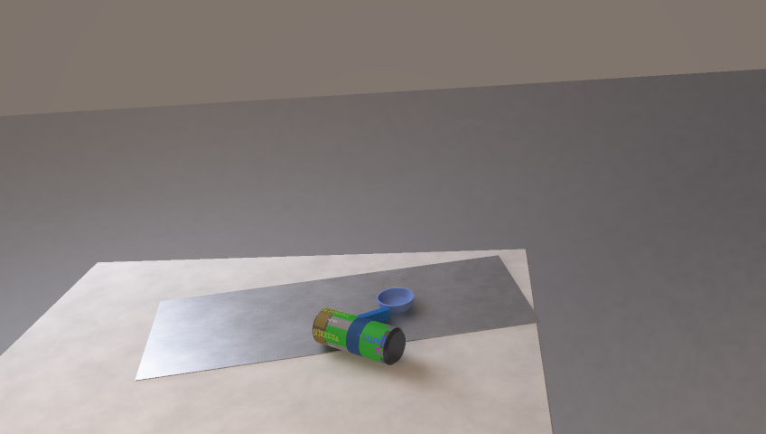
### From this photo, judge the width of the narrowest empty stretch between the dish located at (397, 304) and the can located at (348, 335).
Roughly 77 millimetres

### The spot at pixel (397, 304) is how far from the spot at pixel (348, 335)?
Roughly 162 millimetres

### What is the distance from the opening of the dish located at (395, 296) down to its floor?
Roughly 13 millimetres

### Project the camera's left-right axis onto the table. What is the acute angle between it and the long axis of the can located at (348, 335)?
Roughly 34°

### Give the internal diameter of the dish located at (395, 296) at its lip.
Roughly 55 millimetres

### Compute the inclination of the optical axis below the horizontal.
Roughly 23°

